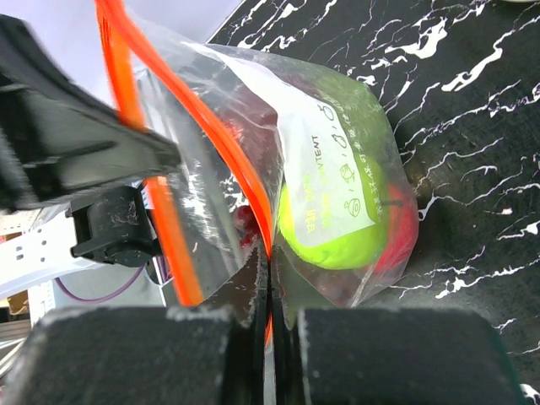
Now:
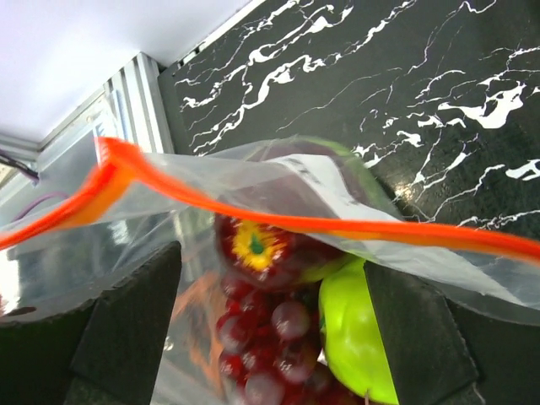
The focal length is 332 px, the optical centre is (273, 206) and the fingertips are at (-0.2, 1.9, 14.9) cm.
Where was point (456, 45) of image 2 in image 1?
[393, 1]
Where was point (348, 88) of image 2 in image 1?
[315, 53]
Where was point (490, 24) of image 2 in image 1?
out of view
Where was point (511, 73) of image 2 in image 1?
[435, 12]
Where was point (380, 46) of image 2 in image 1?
[336, 15]
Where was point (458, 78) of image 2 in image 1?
[397, 25]
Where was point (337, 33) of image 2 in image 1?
[302, 13]
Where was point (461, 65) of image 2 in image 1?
[398, 15]
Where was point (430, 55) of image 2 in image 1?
[374, 13]
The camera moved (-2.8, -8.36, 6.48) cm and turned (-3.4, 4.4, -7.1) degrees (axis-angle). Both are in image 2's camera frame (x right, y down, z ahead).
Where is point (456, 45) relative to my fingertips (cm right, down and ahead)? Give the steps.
Match in image 1: (393, 1)
Lens distortion: small
Corrected for the turn = (393, 1) rotated by (3.4, -4.4, 7.1) degrees = (394, -6)
Parallax in x = 394 - 456 = -62 px
Pixels from centre = 394 - 273 = 121 px
Depth = (focal length * move right - pixels from centre * move ahead) / parallax = (332 * (-2.8) - 121 * 6.48) / (-62) = (-929.6 - 784.08) / (-62) = -1713.68 / (-62) = 27.6 cm
Right of the camera: about 15.5 cm
Down from the camera: about -13.5 cm
Offset = (right, down, depth) - fingertips = (15.5, -13.5, 27.6) - (-0.2, 1.9, 14.9) = (15.7, -15.4, 12.7) cm
If I closed now, would that point be between the fingertips? no
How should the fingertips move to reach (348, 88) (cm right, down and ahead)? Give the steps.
Match in image 1: (315, 53)
Lens distortion: small
Corrected for the turn = (315, 53) rotated by (3.4, -4.4, 7.1) degrees = (310, 35)
Parallax in y = 35 - 88 = -53 px
Pixels from centre = 35 - 206 = -171 px
Depth = (focal length * move down - pixels from centre * move ahead) / parallax = (332 * (-8.36) - (-171) * 6.48) / (-53) = (-2775.52 - (-1108.08)) / (-53) = -1667.44 / (-53) = 31.5 cm
Right of the camera = (x - centre x) * depth / focal length = (348 - 273) * 31.5 / 332 = 7.1 cm
Down from the camera = (y - centre y) * depth / focal length = (88 - 206) * 31.5 / 332 = -11.2 cm
Offset = (right, down, depth) - fingertips = (7.1, -11.2, 31.5) - (-0.2, 1.9, 14.9) = (7.3, -13.1, 16.6) cm
If I closed now, would that point be between the fingertips? no
